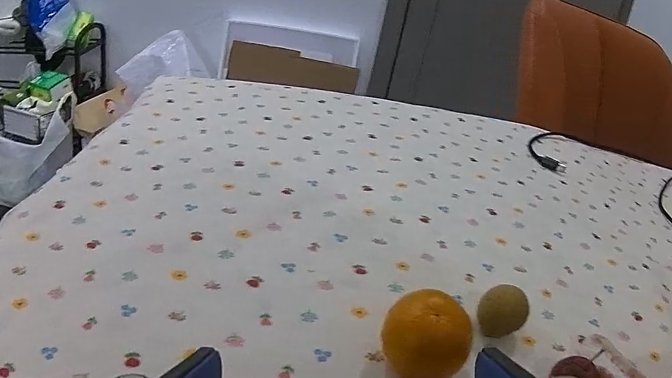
Looking at the picture, what's the actual width of the orange at (x=426, y=333)? Use millimeters.
38 millimeters or so.
What's the range from the camera to the green fruit at (x=504, y=304)? Use millimeters.
About 223 millimeters.
